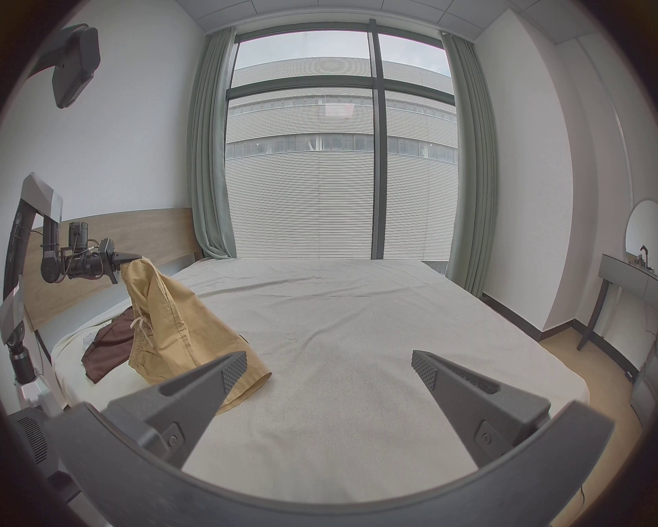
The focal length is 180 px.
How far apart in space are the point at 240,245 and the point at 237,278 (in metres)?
0.625

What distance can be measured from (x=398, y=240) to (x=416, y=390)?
1.292 meters

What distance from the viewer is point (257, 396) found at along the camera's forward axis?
32.9 cm

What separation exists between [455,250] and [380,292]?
1.012m

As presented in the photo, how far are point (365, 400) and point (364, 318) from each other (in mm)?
333

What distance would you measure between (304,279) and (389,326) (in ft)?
1.895

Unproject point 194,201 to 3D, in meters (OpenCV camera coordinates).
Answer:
(-1.140, -0.527, 1.241)

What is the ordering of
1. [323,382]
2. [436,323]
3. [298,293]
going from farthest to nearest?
[298,293]
[436,323]
[323,382]

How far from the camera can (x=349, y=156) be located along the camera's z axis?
1371mm

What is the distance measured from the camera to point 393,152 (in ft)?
4.159

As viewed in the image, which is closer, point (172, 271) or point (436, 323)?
point (436, 323)

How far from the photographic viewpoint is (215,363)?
7.0cm

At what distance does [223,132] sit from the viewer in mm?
1205

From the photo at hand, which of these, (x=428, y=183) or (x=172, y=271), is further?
(x=428, y=183)

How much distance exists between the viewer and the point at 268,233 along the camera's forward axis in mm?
1517

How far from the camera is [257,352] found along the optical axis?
1.525 feet

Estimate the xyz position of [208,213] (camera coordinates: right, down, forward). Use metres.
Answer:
(-1.020, -0.425, 1.303)

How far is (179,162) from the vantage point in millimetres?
1101

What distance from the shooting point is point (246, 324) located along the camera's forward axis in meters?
0.593

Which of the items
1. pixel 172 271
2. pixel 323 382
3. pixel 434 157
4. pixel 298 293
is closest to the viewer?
pixel 323 382

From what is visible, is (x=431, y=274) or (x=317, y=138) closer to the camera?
(x=431, y=274)

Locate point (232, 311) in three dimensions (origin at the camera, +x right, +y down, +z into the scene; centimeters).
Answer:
(-39.6, 19.9, 66.5)

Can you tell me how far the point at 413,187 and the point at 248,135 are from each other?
150.7cm
